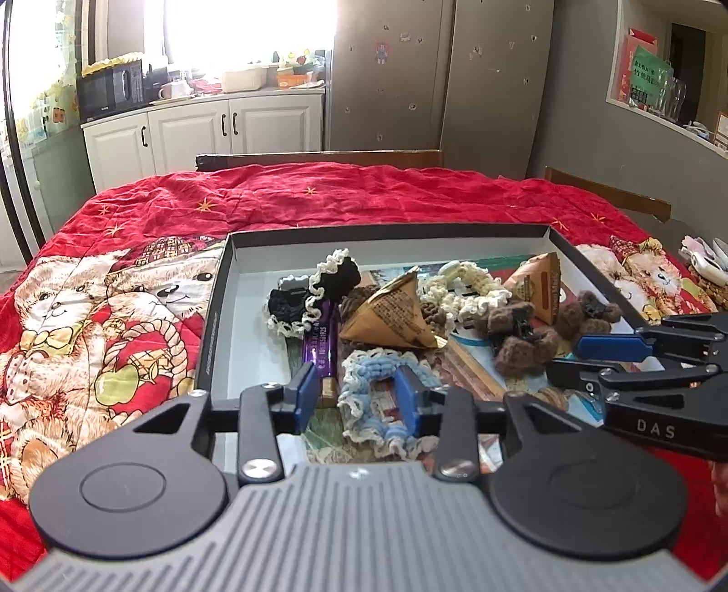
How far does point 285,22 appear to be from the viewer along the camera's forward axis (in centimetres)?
144.9

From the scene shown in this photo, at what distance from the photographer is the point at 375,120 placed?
47.05 inches

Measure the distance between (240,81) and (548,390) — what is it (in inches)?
69.76

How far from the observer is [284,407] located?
0.10 meters

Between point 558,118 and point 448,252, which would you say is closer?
point 448,252

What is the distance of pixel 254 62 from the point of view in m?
1.47

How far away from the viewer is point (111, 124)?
125.5cm

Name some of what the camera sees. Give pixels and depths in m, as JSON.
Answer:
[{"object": "blue scrunchie", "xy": [378, 364], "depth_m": 0.182}]

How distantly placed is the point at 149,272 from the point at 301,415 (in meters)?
0.26

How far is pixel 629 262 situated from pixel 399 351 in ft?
1.25

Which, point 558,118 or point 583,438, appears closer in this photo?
point 583,438

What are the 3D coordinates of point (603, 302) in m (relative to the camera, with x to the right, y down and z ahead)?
(0.222, 0.012, 0.252)

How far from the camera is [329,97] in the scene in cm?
114.5

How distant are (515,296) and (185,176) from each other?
469mm

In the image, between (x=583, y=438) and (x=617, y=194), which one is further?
(x=617, y=194)

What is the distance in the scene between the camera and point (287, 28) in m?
1.47

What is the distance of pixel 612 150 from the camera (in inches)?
36.60

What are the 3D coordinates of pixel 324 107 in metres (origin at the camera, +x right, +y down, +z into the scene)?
(-0.169, -0.851, 1.419)
